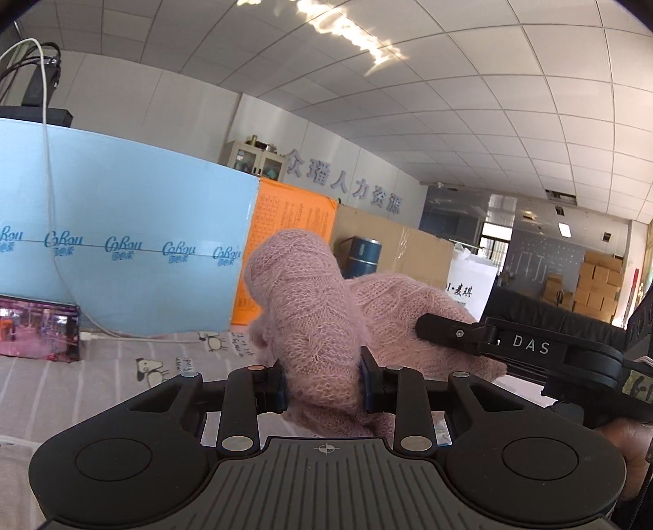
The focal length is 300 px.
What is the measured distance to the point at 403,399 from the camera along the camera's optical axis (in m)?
0.082

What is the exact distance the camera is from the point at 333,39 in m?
1.996

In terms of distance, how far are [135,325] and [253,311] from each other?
24.9cm

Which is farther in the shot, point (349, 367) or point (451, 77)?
point (451, 77)

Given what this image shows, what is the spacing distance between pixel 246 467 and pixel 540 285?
21.326 ft

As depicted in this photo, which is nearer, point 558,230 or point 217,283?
point 217,283

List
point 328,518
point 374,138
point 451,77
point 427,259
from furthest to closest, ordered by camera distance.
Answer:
1. point 374,138
2. point 451,77
3. point 427,259
4. point 328,518

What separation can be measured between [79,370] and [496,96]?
315.8 centimetres

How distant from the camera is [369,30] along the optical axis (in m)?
1.766

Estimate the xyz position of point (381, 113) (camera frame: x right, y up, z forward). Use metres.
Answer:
(0.666, 2.093, 3.381)

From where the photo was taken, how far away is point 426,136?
3.685 meters

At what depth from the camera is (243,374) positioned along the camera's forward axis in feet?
0.318

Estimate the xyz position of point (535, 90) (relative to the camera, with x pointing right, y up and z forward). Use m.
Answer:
(1.725, 1.585, 1.726)

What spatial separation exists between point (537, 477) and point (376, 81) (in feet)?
10.876

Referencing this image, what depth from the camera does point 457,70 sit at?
6.450 feet

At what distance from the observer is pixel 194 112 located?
3.184 meters

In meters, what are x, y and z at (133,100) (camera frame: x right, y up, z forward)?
(-2.339, 2.164, 2.634)

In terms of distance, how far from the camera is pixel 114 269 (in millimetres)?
319

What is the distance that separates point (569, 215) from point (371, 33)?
14.922 feet

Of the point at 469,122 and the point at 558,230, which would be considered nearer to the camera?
the point at 469,122

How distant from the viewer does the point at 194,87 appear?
306.7 cm

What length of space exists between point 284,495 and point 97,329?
395mm

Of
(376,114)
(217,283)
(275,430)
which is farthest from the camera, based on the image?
(376,114)
